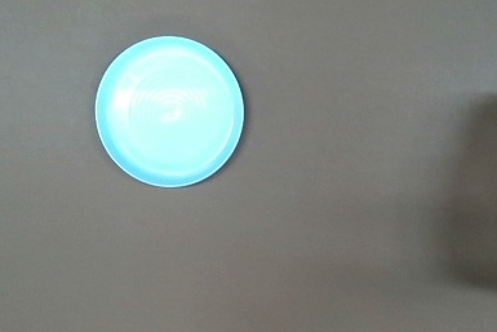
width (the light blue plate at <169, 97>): 184 millimeters
